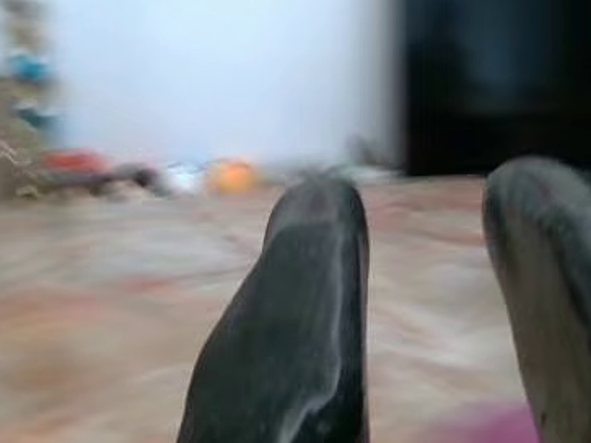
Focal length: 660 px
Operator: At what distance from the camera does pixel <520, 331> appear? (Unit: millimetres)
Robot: 90 mm
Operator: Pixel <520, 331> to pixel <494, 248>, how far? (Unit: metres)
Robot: 0.015 m
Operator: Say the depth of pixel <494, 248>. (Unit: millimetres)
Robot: 99 mm
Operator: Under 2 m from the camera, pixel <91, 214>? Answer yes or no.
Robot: yes
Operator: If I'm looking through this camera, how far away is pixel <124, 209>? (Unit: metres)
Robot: 0.793 m
